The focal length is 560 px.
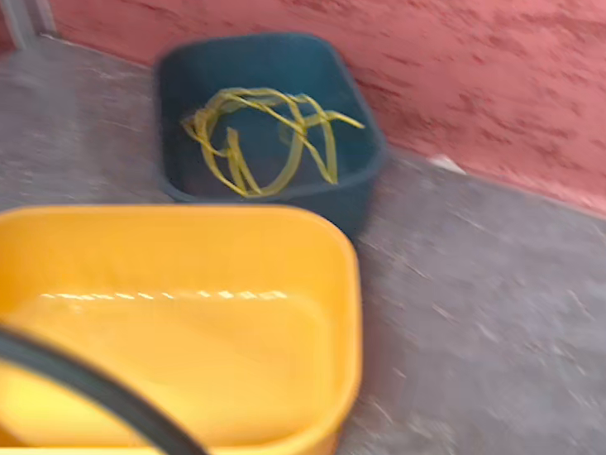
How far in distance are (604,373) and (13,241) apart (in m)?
0.38

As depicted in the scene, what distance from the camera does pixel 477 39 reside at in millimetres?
457

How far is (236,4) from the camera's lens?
57.9 centimetres

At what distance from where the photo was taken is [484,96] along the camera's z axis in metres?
0.48

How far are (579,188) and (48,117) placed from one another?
1.667ft

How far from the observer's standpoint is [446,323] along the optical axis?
1.198 feet

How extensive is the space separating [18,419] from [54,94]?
1.278 feet

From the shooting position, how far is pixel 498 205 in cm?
45.5

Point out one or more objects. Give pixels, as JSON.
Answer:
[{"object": "cord", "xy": [97, 377]}]

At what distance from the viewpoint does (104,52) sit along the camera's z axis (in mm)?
742

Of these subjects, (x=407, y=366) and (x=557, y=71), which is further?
(x=557, y=71)

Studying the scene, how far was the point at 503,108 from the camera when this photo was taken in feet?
1.56

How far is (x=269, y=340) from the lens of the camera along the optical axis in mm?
356

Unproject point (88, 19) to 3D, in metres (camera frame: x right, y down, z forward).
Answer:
(-0.259, -0.234, 0.722)

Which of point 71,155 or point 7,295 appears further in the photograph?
point 71,155

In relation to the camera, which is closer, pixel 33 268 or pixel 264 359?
pixel 264 359

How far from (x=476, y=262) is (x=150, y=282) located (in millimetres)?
233

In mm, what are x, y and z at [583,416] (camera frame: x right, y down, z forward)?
(164, 104, 310)
